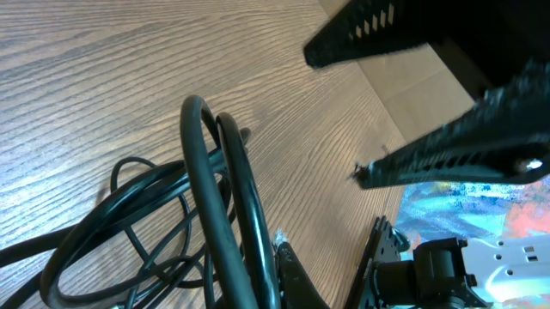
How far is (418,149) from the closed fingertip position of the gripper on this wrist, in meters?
0.06

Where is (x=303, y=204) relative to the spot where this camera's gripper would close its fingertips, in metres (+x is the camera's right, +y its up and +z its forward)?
(0.045, -0.045, 0.344)

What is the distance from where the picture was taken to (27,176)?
0.22 meters

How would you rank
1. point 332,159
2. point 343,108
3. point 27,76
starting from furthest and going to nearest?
point 343,108
point 332,159
point 27,76

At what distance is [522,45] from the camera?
0.11 metres

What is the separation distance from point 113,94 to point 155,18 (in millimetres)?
143

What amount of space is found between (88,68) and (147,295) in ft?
0.77

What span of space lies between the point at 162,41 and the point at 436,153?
14.54 inches

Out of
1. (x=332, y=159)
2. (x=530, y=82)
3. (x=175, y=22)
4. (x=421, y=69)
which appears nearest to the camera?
(x=530, y=82)

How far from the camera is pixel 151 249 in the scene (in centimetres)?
26.7

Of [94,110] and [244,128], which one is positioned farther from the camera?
[244,128]

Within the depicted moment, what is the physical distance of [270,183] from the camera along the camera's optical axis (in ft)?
1.34

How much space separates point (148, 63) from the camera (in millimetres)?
341

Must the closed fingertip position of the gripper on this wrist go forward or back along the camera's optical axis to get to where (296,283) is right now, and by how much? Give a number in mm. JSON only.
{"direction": "back", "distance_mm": 31}

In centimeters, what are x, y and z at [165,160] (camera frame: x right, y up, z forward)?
(-12.3, -0.7, 31.0)

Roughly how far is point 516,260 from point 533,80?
32.4 centimetres

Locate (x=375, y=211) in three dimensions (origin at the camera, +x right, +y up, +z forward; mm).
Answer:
(207, -119, 583)

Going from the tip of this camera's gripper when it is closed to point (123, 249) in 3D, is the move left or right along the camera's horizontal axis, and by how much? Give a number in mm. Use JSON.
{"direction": "left", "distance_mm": 137}

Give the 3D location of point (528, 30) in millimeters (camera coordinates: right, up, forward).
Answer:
(95, 47, 104)

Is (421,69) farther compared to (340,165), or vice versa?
(421,69)

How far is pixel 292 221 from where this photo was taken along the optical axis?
0.41m

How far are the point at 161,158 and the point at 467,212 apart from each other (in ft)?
3.15

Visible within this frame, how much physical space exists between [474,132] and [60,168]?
0.29m

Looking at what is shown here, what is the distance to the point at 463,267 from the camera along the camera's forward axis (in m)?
0.34

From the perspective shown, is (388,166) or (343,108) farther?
(343,108)

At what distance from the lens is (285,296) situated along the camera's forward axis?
0.199ft

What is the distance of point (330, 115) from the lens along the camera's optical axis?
604mm
